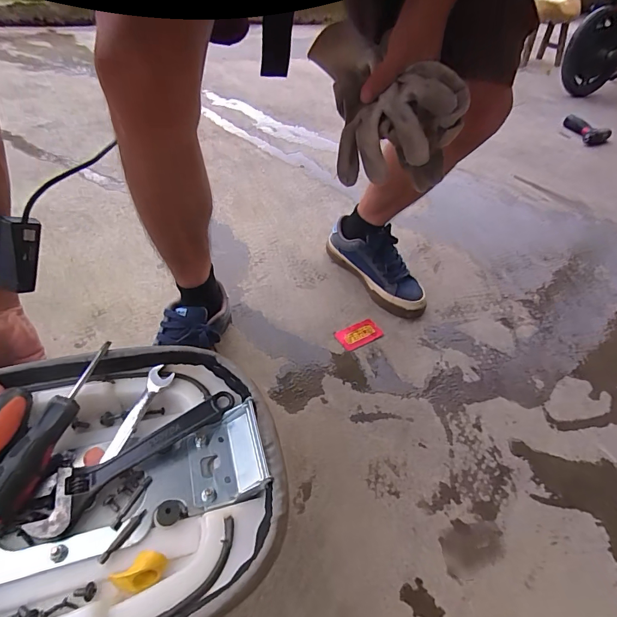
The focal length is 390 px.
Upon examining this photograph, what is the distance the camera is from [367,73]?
445 millimetres

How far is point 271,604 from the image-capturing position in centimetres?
44.9

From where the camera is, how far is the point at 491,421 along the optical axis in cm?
64.8

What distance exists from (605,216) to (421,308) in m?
0.772

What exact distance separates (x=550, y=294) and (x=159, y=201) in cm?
85.8

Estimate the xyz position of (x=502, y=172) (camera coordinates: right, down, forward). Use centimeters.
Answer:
(67.6, -47.5, 136.0)

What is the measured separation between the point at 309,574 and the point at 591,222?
1170mm

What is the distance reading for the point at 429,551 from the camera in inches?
20.12

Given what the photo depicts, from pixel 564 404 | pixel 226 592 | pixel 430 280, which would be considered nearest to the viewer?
pixel 226 592

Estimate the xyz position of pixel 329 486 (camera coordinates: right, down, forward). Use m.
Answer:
(0.030, 0.254, 0.555)

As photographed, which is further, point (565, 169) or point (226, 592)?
point (565, 169)

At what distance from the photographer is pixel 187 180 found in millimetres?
470

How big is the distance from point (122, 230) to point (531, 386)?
3.064ft

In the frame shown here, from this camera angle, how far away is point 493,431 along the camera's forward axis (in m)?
0.635

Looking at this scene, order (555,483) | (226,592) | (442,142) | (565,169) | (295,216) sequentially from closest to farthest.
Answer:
1. (226,592)
2. (442,142)
3. (555,483)
4. (295,216)
5. (565,169)

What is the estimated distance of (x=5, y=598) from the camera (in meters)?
0.301

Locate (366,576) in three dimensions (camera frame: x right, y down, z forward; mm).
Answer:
(72, 332, 482)

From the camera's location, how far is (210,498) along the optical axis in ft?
1.203

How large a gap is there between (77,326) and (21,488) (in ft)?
1.425

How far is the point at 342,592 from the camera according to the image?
0.465m

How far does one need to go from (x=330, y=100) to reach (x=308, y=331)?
46.84 inches

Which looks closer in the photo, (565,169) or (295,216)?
(295,216)

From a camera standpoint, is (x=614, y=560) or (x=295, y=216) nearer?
(x=614, y=560)
